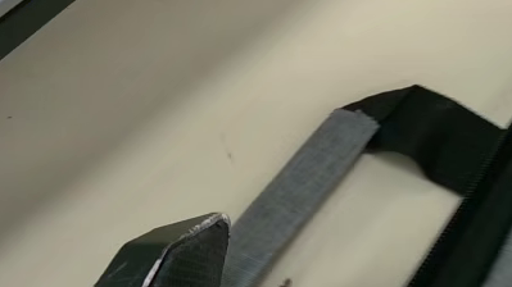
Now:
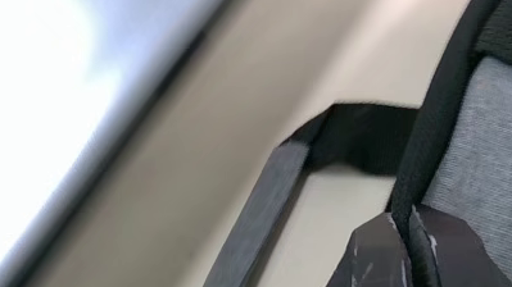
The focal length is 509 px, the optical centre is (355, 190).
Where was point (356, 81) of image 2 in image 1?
[454, 50]
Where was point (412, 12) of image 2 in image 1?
out of view
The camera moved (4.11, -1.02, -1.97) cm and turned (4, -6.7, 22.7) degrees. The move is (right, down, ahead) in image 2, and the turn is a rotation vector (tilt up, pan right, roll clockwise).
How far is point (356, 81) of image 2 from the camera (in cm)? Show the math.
In image 1: (454, 50)
Lens distortion: small
Without the rotation = (454, 50) rotated by (-4, 6.7, -22.7) degrees = (457, 45)
Parallax in x = 457 - 356 = 101 px
Pixels from centre = 457 - 355 = 102 px
Depth = (focal length * move right - pixels from centre * move ahead) / parallax = (509 * 4.11 - 102 * (-1.97)) / 101 = (2091.99 - (-200.94)) / 101 = 2292.93 / 101 = 22.7 cm
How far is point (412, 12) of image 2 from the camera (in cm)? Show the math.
In image 1: out of view, so can't triangulate
Depth by eye: about 24.8 cm
